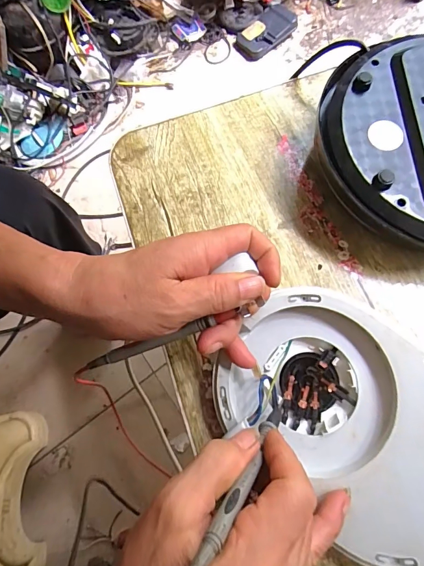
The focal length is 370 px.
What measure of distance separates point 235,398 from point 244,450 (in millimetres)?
72

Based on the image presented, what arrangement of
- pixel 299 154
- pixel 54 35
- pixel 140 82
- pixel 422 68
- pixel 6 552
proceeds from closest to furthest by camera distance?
pixel 422 68, pixel 299 154, pixel 6 552, pixel 54 35, pixel 140 82

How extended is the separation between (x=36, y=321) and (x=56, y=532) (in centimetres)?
39.8

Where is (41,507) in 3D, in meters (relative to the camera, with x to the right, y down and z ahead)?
(-0.315, 0.408, 0.748)

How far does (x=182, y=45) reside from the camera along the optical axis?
1024 millimetres

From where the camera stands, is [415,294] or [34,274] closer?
[34,274]

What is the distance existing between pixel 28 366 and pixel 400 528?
774 millimetres

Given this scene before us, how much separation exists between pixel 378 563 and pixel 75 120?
1058 millimetres

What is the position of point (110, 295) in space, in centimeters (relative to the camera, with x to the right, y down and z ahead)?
(-6.1, 0.5, 22.6)

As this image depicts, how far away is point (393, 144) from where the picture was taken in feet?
1.022

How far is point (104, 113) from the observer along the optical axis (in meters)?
0.988

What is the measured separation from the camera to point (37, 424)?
77.6 cm

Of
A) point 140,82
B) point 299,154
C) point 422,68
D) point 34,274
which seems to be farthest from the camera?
point 140,82

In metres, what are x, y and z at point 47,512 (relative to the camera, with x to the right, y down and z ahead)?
(-0.304, 0.415, 0.747)

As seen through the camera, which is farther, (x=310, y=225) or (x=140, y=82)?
(x=140, y=82)

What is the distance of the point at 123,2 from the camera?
92.5cm

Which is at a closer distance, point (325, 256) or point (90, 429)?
point (325, 256)

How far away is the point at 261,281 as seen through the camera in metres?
0.252

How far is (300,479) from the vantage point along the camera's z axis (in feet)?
0.702

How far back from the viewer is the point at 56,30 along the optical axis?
890 mm

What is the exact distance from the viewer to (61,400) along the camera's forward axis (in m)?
0.808

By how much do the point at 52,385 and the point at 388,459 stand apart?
2.374 ft

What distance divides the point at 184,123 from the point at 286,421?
326 mm
